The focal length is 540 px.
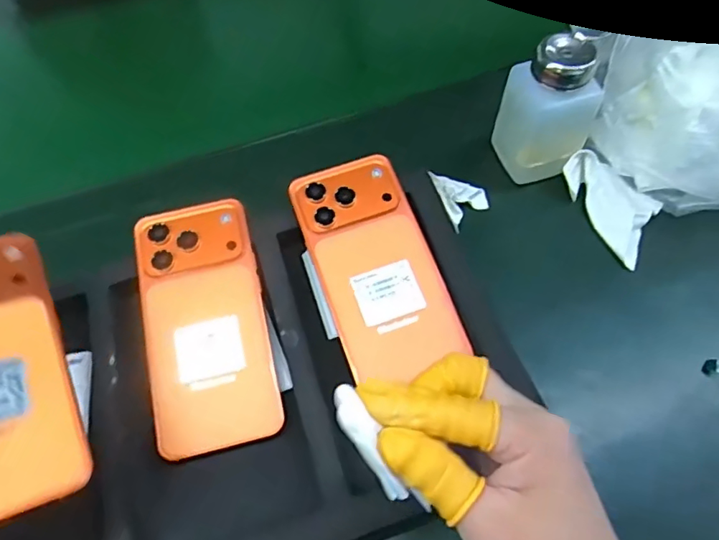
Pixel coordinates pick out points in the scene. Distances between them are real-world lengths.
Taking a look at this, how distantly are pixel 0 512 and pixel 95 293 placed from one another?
0.534 feet

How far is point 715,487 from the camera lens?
1.028ft

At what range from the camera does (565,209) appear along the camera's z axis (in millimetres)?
411

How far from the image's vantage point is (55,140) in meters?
0.79

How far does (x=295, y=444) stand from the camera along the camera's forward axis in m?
0.32

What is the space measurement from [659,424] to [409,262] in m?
0.19

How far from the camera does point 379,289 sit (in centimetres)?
35.5

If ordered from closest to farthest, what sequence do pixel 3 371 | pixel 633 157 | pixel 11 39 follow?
1. pixel 3 371
2. pixel 633 157
3. pixel 11 39

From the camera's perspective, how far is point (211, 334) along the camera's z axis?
344 mm

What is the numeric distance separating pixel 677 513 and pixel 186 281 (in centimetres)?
32.6

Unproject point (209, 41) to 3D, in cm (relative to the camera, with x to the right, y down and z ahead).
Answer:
(-22.4, -34.1, 80.7)

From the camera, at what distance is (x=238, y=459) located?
0.32 meters

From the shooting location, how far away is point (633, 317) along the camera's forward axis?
14.77 inches

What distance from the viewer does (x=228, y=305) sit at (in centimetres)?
35.0

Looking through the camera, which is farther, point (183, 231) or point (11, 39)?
point (11, 39)

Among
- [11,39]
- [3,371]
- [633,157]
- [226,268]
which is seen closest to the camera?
[3,371]

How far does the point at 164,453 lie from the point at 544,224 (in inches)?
12.21

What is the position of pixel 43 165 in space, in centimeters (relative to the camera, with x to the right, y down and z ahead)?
(-45.9, -15.2, 78.5)

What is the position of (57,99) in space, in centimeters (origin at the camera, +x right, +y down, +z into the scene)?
(-43.1, -24.3, 77.0)

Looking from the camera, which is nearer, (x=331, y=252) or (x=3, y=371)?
(x=3, y=371)

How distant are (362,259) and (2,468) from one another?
223mm

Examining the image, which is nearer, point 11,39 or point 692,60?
point 692,60

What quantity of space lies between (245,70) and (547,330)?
634 millimetres
